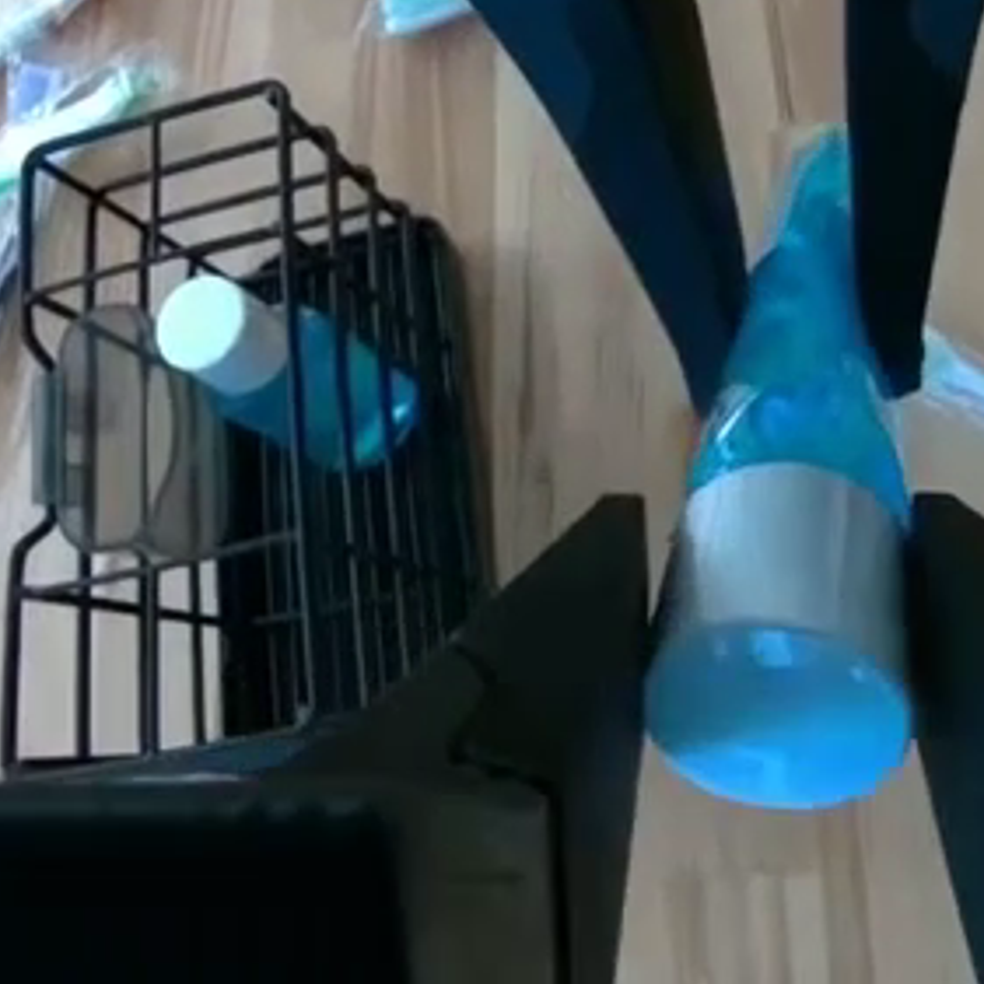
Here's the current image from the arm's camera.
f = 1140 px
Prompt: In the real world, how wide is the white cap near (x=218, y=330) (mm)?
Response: 28 millimeters

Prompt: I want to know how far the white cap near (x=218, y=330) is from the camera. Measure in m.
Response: 0.252 meters

